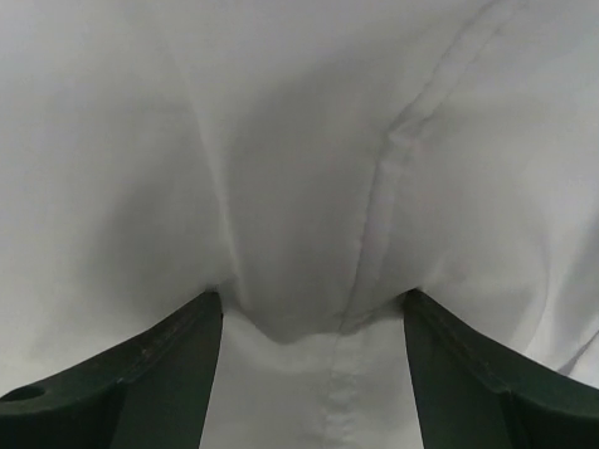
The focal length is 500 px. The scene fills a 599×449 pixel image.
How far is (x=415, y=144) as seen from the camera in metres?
0.124

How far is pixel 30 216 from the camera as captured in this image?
13.9 centimetres

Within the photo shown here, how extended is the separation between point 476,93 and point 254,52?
0.175ft

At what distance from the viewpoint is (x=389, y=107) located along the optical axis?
120 mm

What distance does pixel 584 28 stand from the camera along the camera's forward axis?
0.110 m

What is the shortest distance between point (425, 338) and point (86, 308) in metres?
0.104

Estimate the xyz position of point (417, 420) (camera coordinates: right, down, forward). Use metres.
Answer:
(0.041, 0.069, 0.171)

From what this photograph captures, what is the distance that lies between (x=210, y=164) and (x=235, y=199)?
1.1cm

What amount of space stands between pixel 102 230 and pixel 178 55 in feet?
0.180

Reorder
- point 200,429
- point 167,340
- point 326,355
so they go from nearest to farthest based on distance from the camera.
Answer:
point 167,340 < point 200,429 < point 326,355

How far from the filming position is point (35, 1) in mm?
111

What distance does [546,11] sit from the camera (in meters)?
0.108

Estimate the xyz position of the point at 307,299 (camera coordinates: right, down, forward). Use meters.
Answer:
(0.002, 0.023, 0.147)

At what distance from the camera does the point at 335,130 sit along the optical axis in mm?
123

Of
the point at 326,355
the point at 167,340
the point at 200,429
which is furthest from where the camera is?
the point at 326,355

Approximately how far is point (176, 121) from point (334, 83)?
0.130 ft

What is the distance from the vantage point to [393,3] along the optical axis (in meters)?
0.109

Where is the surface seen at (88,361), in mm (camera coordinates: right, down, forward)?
(-39, 26, 92)

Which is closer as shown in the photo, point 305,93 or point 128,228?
point 305,93

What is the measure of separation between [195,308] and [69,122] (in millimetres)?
56

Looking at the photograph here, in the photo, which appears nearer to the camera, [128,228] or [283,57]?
[283,57]

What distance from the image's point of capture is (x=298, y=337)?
6.12 inches
